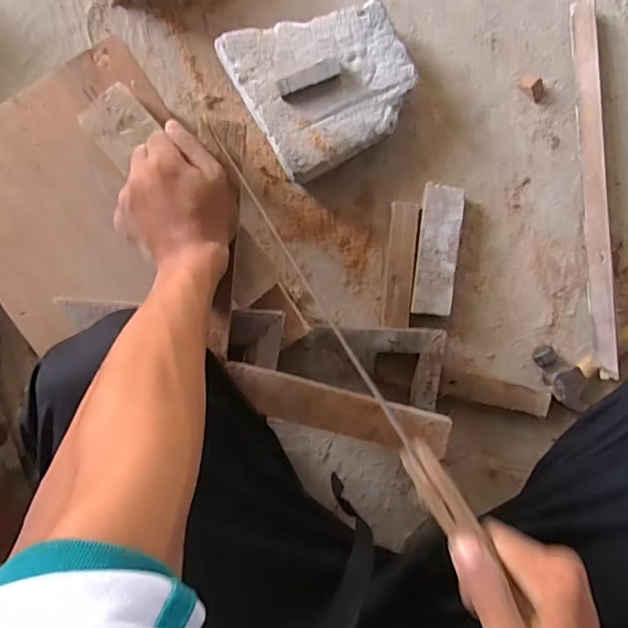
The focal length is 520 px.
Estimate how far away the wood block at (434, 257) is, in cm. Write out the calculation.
Edge pixels: (445, 185), (431, 315)
Actual size ≈ 17.8 cm
Apparent size = √((445 − 431)² + (315 − 185)²) = 131 px
Distance from the camera = focal length × actual size ÷ apparent size = 520 × 17.8 ÷ 131 = 70.7 cm
